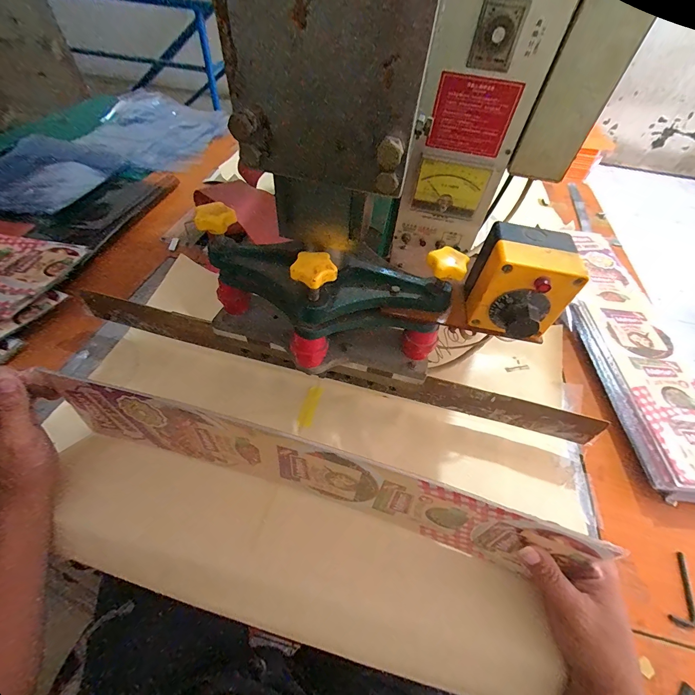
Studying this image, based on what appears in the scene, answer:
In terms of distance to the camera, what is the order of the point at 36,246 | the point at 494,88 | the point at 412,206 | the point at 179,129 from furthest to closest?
the point at 179,129, the point at 36,246, the point at 412,206, the point at 494,88

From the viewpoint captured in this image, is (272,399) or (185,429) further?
(272,399)

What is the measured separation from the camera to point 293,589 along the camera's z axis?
14.18 inches

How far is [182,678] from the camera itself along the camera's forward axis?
39.3 centimetres

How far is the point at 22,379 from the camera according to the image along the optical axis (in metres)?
0.33

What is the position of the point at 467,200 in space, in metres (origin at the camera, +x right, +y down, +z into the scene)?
(0.179, -0.219, 0.482)

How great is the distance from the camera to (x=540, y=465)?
1.416 ft

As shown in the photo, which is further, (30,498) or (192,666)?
(192,666)

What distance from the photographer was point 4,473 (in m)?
0.32

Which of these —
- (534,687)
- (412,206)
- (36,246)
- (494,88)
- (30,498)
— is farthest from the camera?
(36,246)

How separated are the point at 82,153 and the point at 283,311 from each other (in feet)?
3.28

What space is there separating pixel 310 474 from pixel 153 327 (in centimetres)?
33.2

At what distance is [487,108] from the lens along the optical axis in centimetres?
40.0

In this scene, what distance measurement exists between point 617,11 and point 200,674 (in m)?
0.86

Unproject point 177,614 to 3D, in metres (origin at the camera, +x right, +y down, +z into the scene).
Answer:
(-0.220, 0.346, 0.418)

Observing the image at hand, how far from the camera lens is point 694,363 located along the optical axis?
1883 mm

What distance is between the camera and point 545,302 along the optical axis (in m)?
0.28

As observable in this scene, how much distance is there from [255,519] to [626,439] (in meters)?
0.52

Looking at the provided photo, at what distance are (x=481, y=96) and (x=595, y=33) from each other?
4.38 inches

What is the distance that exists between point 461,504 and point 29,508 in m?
0.45

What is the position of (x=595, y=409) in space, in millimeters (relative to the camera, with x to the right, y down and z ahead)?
(384, 97, 501)

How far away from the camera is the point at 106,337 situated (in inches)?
20.63

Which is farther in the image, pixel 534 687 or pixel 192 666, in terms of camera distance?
pixel 192 666
